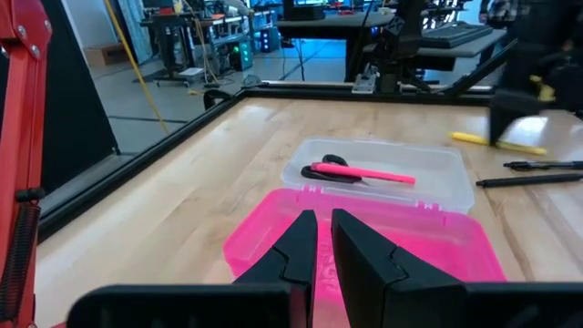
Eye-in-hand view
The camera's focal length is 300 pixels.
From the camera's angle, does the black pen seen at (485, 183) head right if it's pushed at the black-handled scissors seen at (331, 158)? no
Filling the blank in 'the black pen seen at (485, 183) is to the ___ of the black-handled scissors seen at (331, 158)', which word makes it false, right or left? left
